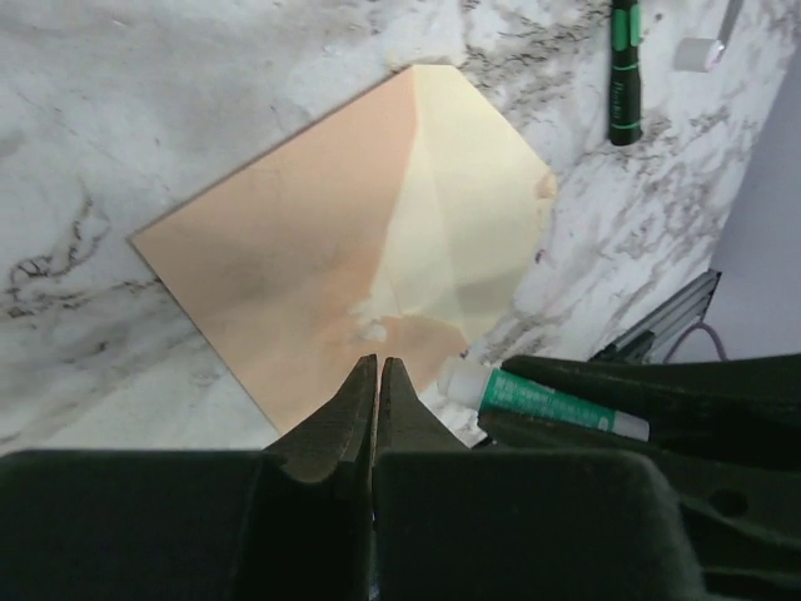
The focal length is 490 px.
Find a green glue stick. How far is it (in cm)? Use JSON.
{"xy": [477, 387], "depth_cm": 18.8}
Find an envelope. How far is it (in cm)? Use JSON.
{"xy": [382, 234], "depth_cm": 20.3}
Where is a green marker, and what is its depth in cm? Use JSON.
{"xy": [623, 82], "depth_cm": 27.2}
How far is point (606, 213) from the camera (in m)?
0.35
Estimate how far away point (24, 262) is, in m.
0.12
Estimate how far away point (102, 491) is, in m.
0.03
